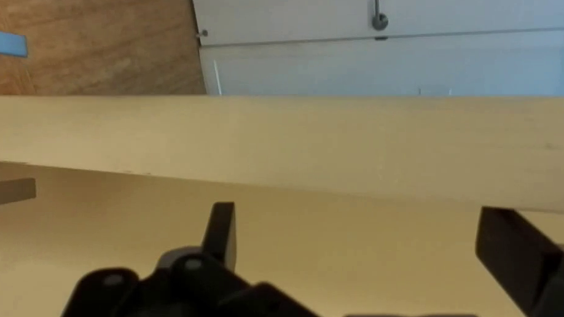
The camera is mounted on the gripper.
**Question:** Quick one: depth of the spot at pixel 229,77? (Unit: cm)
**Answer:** 209.0 centimeters

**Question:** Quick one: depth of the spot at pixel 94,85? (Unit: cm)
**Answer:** 158.3 centimeters

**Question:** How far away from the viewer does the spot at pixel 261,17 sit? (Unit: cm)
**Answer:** 194.3 centimeters

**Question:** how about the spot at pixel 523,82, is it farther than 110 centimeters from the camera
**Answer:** yes

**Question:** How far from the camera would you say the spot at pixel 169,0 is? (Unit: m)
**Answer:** 1.935 meters

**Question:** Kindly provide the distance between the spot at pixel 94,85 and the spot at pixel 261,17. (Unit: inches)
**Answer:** 30.0 inches

